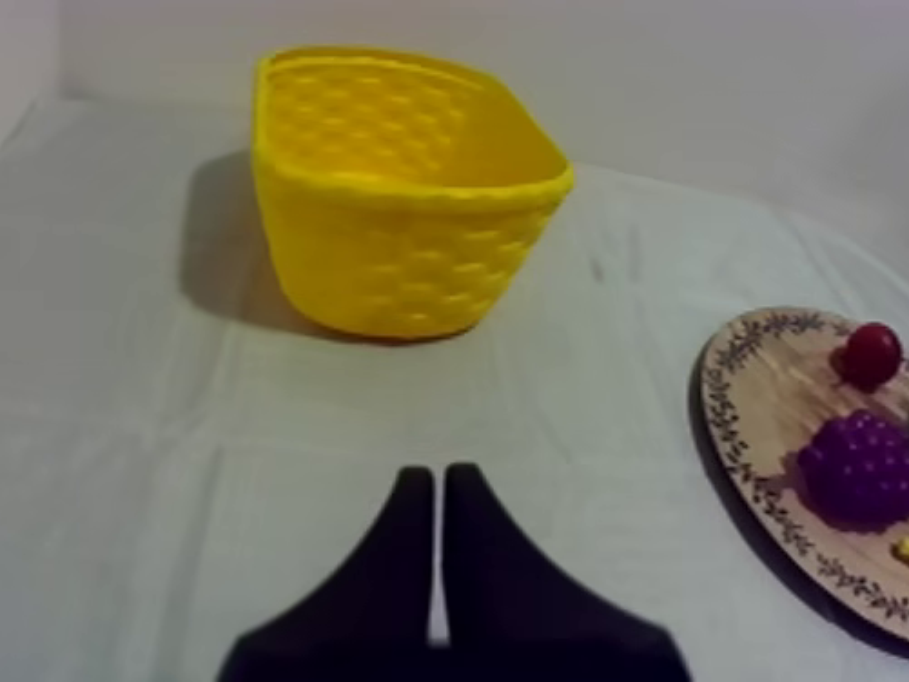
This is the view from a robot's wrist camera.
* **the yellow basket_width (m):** 0.17
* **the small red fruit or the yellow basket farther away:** small red fruit
